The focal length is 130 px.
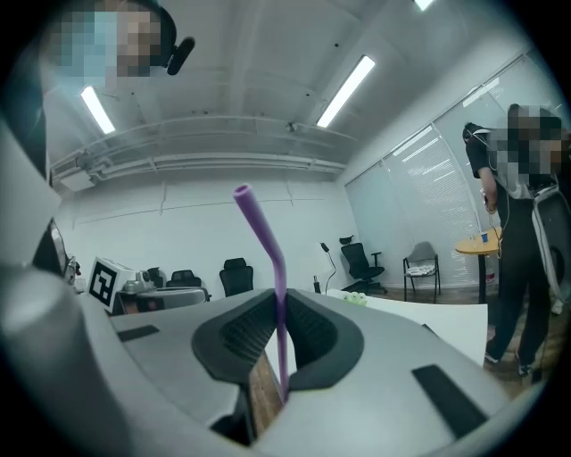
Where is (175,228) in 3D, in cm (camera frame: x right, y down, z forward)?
(-182.7, 3.4, 185.4)

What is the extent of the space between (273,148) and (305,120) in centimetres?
95.9

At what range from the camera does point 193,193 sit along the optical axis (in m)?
2.10

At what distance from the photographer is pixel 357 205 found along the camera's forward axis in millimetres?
2757

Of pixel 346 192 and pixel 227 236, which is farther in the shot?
pixel 346 192

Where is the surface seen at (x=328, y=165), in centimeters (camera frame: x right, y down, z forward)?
(94.9, -135.0, 278.6)

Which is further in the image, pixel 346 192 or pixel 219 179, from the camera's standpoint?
pixel 346 192

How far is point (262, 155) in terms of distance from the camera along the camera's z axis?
208.4 centimetres

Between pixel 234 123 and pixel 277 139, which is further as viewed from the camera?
pixel 277 139

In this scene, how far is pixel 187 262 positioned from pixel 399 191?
364.2 cm

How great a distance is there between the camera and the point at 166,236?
69.71 inches

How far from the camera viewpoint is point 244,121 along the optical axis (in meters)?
2.18

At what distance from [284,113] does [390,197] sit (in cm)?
261.2

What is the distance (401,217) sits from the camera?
1.88 m

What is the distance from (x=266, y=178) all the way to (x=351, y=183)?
1900 mm

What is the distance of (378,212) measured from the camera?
2.29 meters

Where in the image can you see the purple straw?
(267, 240)

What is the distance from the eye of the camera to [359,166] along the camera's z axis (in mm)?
2523
